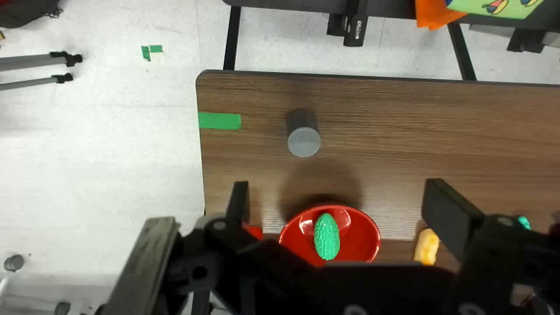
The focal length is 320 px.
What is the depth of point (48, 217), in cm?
146.0
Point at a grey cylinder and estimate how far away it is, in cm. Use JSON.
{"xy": [304, 137], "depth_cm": 40.6}
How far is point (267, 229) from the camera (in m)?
0.578
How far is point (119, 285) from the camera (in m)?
0.086
